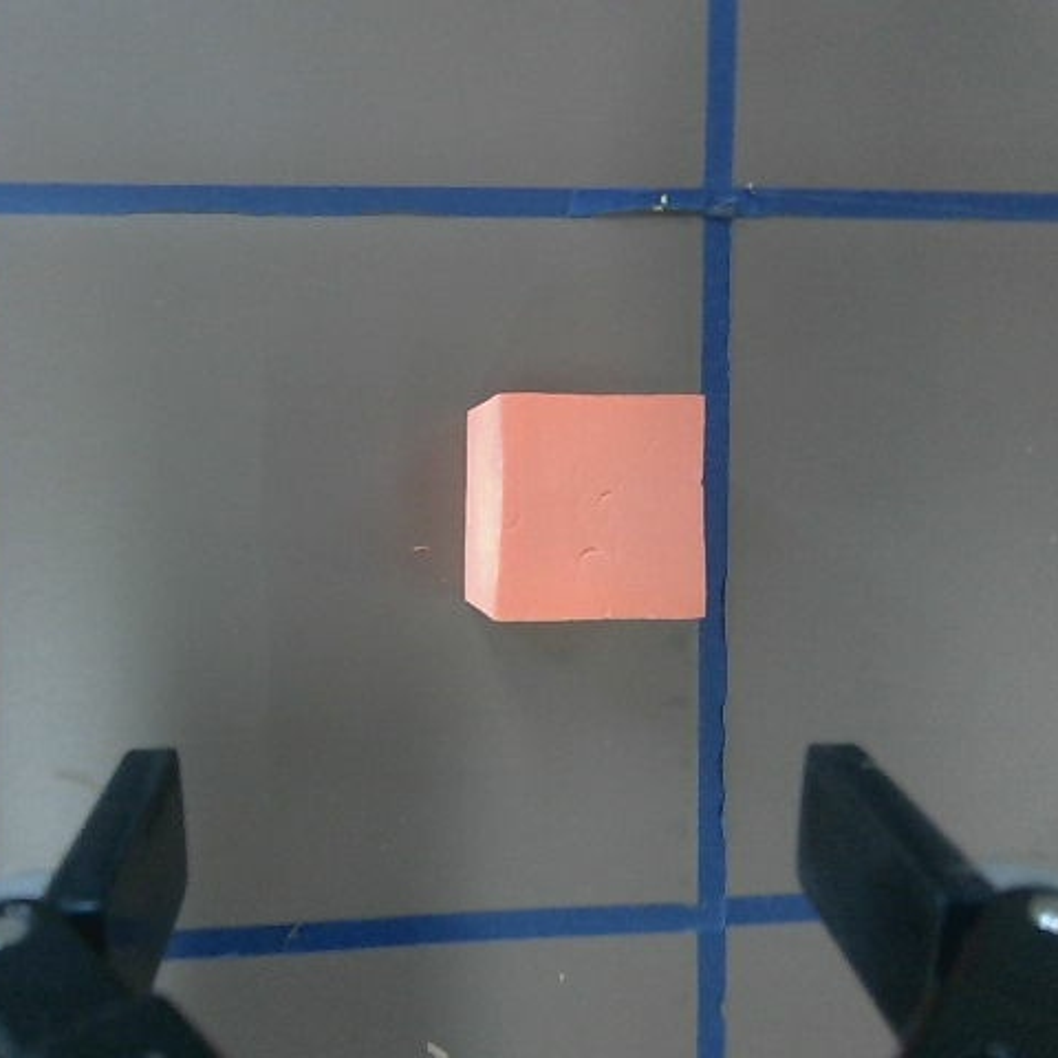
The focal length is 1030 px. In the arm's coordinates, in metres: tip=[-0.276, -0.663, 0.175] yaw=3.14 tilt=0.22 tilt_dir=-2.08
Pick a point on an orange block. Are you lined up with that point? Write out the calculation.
Orange block: pixel (585, 508)
Spot straight below the gripper: (404, 637)
Gap right in the picture: about 0.045 m
Gap up in the picture: about 0.041 m
Picture right, in the arm's axes = (cos(yaw), sin(yaw)) = (cos(3.14), sin(3.14)) = (-1.000, 0.002)
Picture up, in the arm's axes = (-sin(yaw), cos(yaw)) = (-0.002, -1.000)
Move = gap right * picture right + gap up * picture up = 0.045 * (-1.000, 0.002) + 0.041 * (-0.002, -1.000) = (-0.045, -0.041) m
Goal = tip + move = (-0.276, -0.663) + (-0.045, -0.041) = (-0.321, -0.704) m
Distance to move = sqrt((-0.045)^2 + (-0.041)^2) = 0.061 m
Lined up (within 0.02 m)? 0.061 >= 0.02, so no
